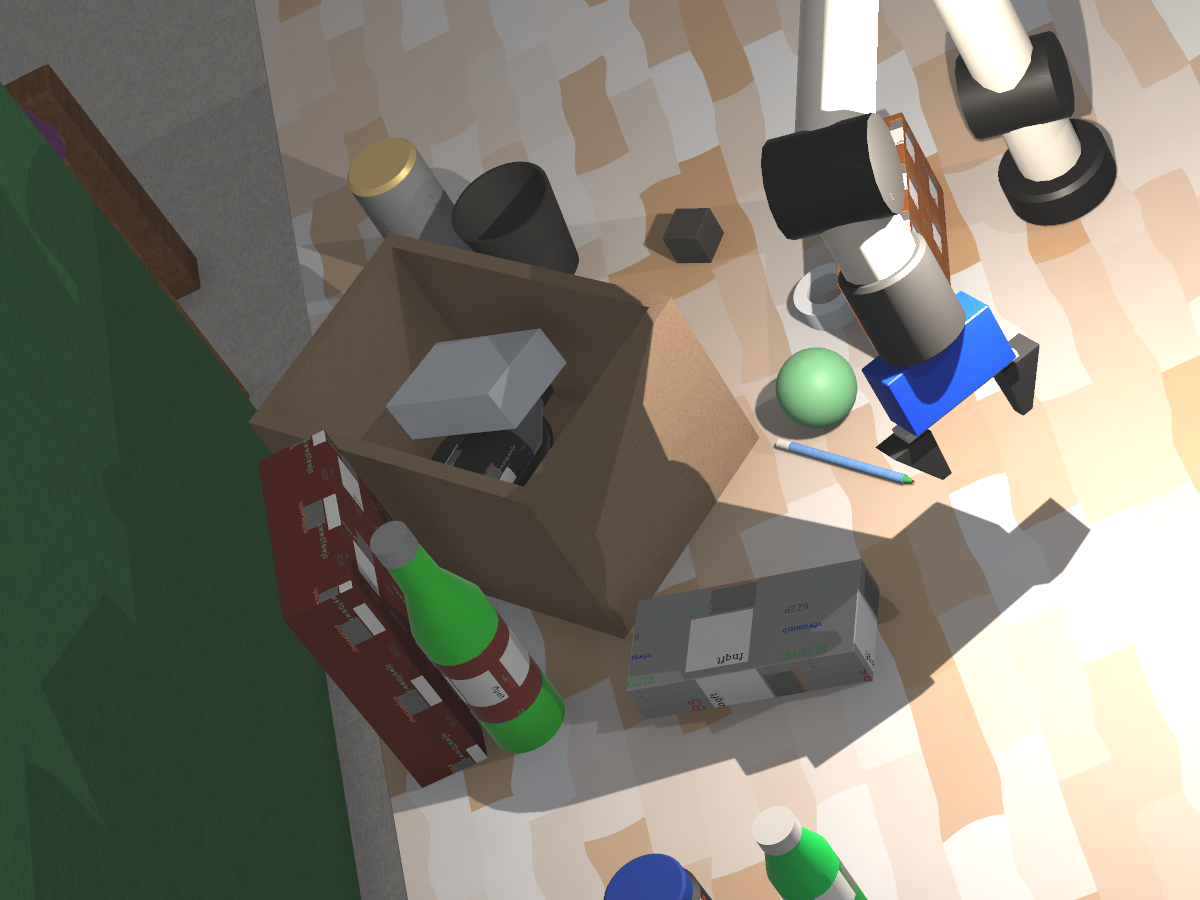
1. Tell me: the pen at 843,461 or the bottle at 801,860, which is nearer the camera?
bottle
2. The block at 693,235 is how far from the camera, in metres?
2.78
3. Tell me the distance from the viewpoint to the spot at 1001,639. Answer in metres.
2.41
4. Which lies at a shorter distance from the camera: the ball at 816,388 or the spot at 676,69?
ball at 816,388
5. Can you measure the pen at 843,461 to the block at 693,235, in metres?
0.29
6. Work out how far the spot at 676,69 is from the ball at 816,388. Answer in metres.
0.50
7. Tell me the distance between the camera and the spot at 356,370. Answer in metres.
2.71
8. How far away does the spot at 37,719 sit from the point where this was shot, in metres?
2.92
